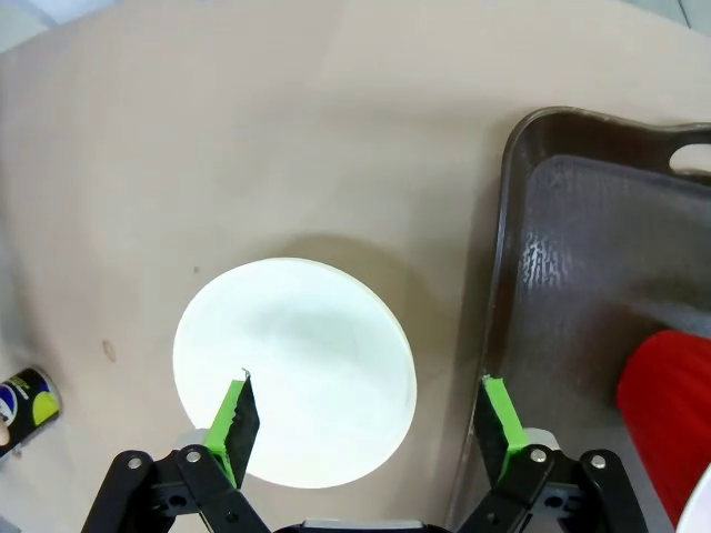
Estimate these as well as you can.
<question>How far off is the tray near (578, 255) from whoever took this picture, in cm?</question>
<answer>~19.0cm.</answer>
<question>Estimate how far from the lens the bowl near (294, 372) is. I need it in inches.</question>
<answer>~7.2in.</answer>
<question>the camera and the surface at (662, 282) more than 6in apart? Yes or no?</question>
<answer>Yes.</answer>
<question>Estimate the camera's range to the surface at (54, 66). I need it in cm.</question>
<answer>~20.8cm.</answer>
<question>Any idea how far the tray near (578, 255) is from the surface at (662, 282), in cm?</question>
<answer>~6.0cm.</answer>
